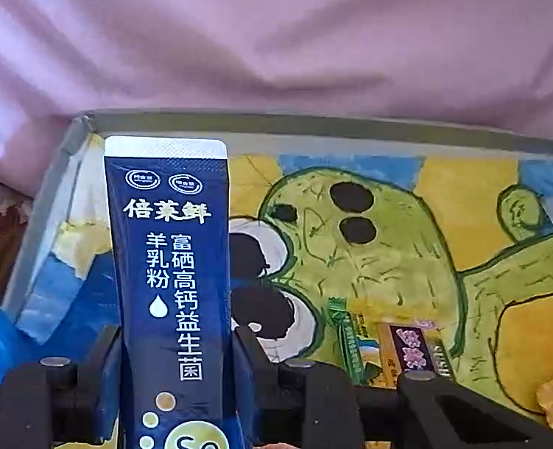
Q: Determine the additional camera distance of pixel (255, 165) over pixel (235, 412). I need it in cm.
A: 19.6 cm.
